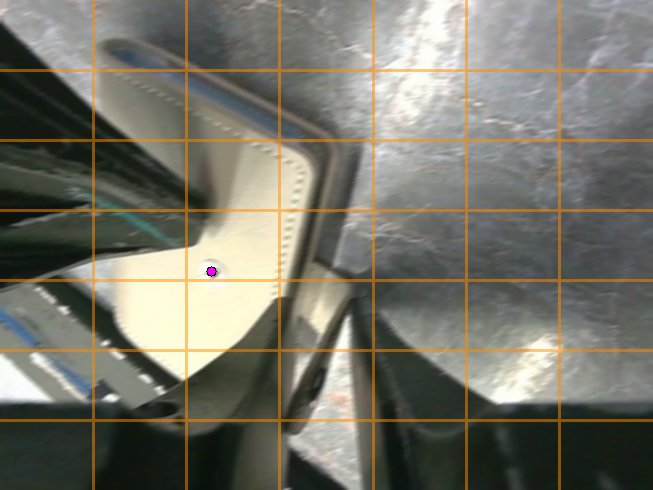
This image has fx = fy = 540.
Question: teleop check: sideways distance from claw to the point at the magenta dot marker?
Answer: Left: 35 millimeters

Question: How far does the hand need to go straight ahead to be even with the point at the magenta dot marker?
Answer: 18 millimeters

